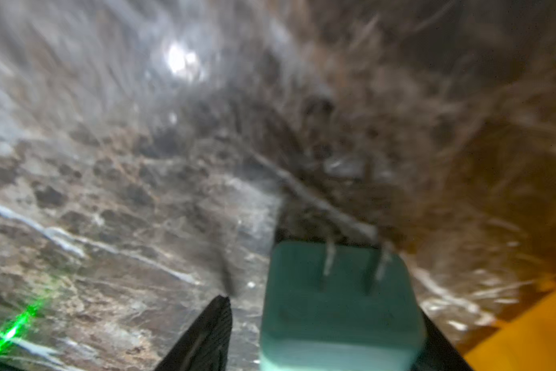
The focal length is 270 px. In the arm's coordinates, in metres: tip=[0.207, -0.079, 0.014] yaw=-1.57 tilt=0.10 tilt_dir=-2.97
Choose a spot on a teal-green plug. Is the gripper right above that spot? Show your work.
Teal-green plug: pixel (339, 316)
Going straight down, the gripper lands at: (308, 308)
Error right in the image ~ 0.007 m
Error up in the image ~ 0.024 m, after correcting for the viewing angle (in raw pixels, the point is below the landing spot)
Image right, in the arm's axes = (cos(yaw), sin(yaw)) = (cos(-1.57), sin(-1.57)) = (0.001, -1.000)
Image up, in the arm's axes = (-sin(yaw), cos(yaw)) = (1.000, 0.001)
Move = error right * image right + error up * image up = 0.007 * (0.001, -1.000) + 0.024 * (1.000, 0.001) = (0.024, -0.007) m
Target = tip + move = (0.207, -0.079) + (0.024, -0.007) = (0.231, -0.086) m
Length of the move = sqrt(0.024**2 + (-0.007)**2) = 0.025 m
Lined up (within 0.02 m)? 0.025 >= 0.02, so no
